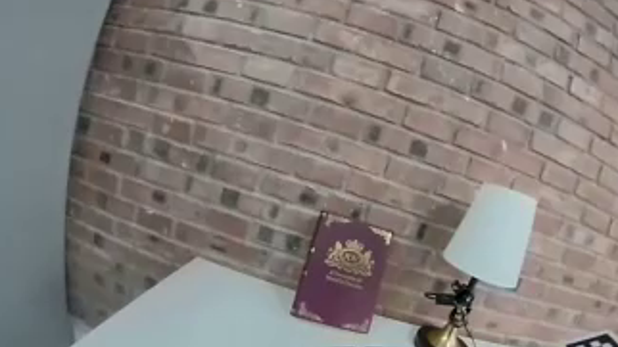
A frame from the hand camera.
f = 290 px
I'm about to grab the book @ <344, 267>. How wide is it? Answer in inches. -> ~6.3 in
